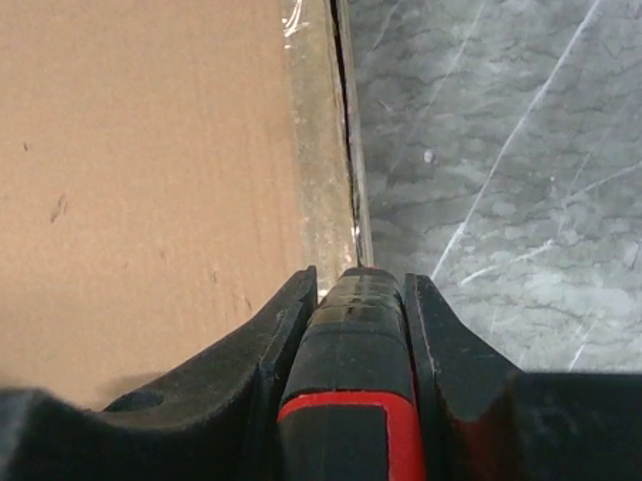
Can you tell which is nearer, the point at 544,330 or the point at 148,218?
the point at 148,218

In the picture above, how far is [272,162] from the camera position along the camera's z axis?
21.7 centimetres

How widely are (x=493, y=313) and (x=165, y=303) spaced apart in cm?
14.2

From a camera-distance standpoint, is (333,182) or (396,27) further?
(396,27)

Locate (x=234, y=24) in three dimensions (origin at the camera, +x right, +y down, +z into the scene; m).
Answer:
(-0.029, -0.074, 0.213)

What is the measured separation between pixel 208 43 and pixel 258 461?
0.17 meters

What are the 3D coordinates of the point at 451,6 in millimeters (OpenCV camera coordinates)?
(58, -103, 263)

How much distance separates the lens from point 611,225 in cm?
26.5

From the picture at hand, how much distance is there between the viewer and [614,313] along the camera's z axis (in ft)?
0.88

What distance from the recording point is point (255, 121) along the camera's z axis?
0.22 metres

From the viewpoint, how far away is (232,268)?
224 mm

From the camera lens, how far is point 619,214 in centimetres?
26.4

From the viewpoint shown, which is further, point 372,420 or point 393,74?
point 393,74

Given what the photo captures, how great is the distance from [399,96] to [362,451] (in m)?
0.22

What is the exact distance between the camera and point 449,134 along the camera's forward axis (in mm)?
270

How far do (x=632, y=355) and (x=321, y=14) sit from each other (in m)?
0.20

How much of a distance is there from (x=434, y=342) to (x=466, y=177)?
186 millimetres

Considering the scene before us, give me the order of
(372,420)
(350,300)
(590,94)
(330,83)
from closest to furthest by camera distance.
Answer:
(372,420) → (350,300) → (330,83) → (590,94)

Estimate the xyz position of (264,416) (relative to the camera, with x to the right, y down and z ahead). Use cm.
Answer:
(-0.7, 2.3, 8.5)

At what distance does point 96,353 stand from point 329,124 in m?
0.12

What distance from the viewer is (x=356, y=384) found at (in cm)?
8.3

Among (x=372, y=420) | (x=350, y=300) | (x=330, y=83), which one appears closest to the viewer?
(x=372, y=420)

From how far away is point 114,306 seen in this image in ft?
0.76
